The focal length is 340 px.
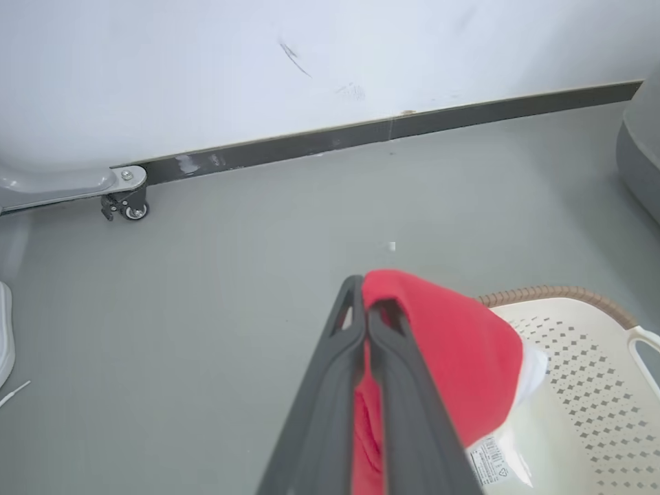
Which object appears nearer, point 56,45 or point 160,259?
point 56,45

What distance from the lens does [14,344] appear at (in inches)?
18.24

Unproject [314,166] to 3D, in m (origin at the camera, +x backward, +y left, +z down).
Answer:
(-0.591, 0.026, -0.140)

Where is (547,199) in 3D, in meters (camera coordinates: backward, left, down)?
(-0.518, -0.363, -0.079)

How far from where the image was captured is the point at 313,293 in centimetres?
46.5

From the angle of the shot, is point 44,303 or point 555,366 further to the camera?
point 44,303

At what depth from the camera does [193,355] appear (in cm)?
43.6

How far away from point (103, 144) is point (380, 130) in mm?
432

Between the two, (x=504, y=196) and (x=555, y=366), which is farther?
(x=504, y=196)

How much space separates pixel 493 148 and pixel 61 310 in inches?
28.34

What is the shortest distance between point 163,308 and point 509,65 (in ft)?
2.169

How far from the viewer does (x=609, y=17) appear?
48.4 cm

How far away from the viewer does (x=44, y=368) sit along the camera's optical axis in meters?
0.444

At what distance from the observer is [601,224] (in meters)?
0.483

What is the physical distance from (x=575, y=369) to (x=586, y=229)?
0.269 metres

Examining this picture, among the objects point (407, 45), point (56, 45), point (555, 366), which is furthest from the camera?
point (407, 45)

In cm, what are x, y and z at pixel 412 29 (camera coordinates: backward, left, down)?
(-45.9, -11.8, -31.3)

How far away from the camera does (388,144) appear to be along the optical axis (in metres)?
0.610

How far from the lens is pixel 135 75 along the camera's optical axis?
447 millimetres

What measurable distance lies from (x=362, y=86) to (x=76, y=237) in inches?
19.57

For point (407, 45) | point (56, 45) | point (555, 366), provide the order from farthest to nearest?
point (407, 45) > point (56, 45) > point (555, 366)

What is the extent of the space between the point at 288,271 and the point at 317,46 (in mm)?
316

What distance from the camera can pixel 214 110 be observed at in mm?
511
